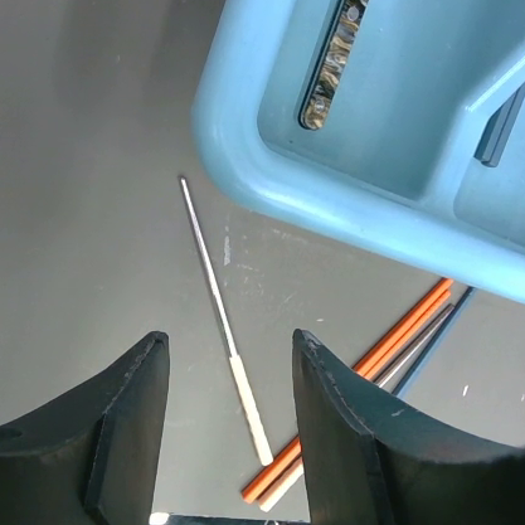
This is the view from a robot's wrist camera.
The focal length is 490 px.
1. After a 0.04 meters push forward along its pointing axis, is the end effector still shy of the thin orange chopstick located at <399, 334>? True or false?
True.
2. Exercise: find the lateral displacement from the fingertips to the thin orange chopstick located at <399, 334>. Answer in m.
Just about 0.110 meters right.
